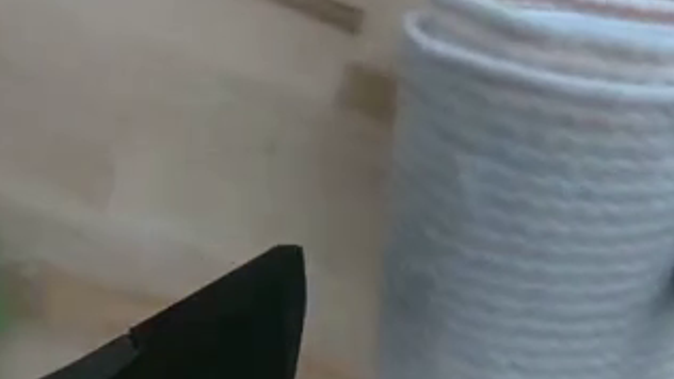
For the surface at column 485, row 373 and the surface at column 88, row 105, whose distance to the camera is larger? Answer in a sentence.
Comparing the surface at column 88, row 105 and the surface at column 485, row 373, the more distant object is the surface at column 88, row 105.
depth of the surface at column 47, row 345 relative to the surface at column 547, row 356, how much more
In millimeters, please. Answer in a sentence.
The range offset of the surface at column 47, row 345 beyond the surface at column 547, row 356 is 79 mm.
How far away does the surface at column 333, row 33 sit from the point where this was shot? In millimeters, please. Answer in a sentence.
Seen from the camera, the surface at column 333, row 33 lies at a depth of 132 mm.
